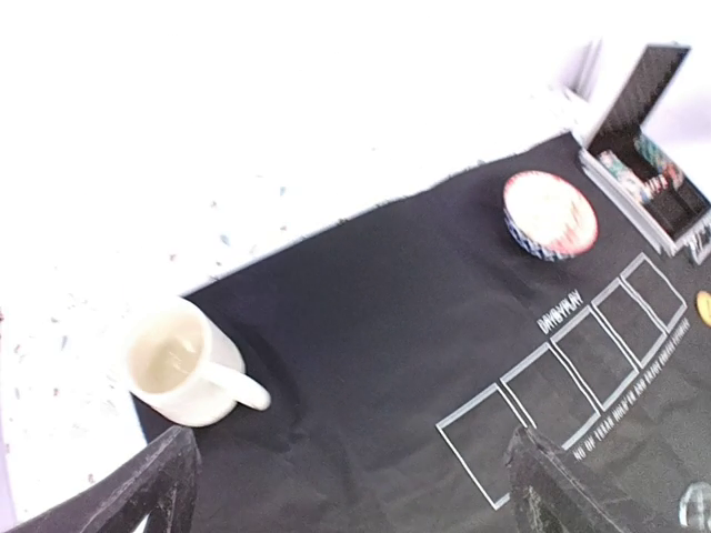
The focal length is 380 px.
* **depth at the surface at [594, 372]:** 33.4 cm
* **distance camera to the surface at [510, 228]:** 39.7 cm
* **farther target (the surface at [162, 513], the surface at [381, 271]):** The surface at [381, 271]
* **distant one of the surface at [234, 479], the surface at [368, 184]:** The surface at [368, 184]
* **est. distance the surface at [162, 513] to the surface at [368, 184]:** 45.2 cm
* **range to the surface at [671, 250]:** 39.4 cm
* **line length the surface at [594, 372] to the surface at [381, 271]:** 26.1 cm
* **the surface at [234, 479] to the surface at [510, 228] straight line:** 38.0 cm
